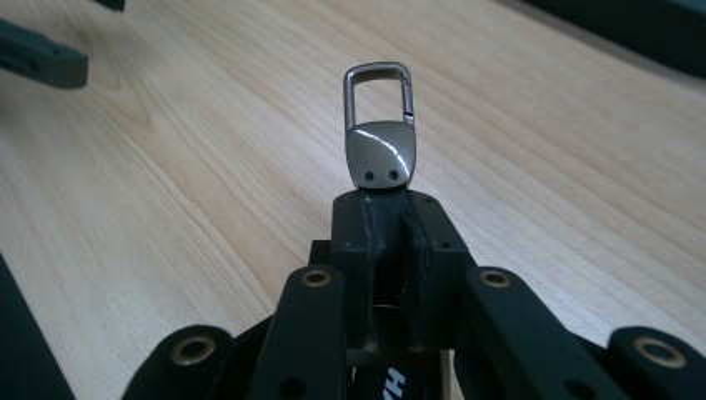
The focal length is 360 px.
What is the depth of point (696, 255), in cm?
14.6
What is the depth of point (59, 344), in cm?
16.3
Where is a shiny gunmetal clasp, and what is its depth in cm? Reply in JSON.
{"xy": [380, 140], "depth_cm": 9.1}
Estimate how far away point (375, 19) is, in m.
0.217
